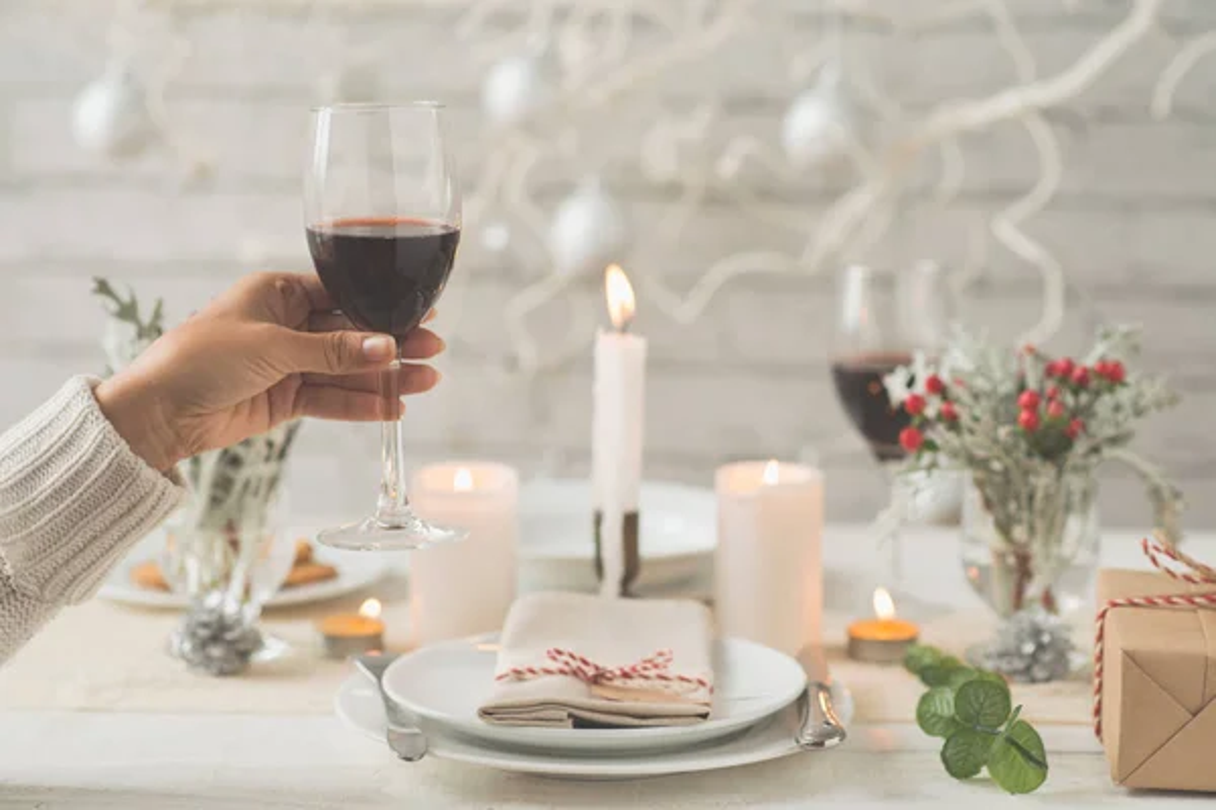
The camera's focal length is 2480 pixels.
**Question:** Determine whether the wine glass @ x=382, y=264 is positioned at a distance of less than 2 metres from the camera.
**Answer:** yes

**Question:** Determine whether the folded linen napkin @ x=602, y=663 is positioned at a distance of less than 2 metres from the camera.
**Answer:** yes

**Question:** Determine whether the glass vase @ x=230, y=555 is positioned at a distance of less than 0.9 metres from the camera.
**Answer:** no

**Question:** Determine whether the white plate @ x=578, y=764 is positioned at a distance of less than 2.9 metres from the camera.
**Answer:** yes

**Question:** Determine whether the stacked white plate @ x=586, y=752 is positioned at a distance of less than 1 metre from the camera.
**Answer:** no

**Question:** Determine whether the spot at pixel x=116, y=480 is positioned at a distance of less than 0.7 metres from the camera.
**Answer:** no

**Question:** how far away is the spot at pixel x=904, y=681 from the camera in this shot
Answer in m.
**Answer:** 1.39

